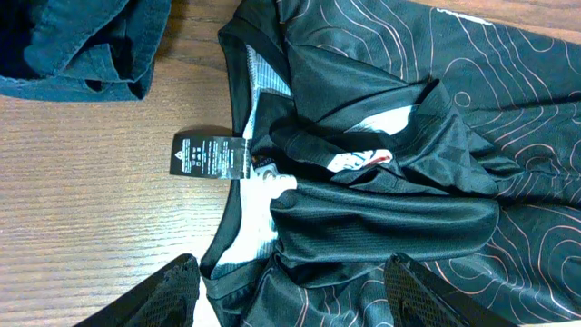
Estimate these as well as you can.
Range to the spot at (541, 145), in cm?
Somewhere near 26.5 centimetres.
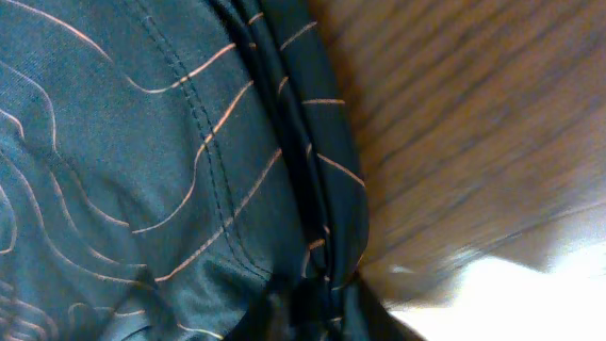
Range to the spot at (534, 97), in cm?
Somewhere near 6.4 centimetres.
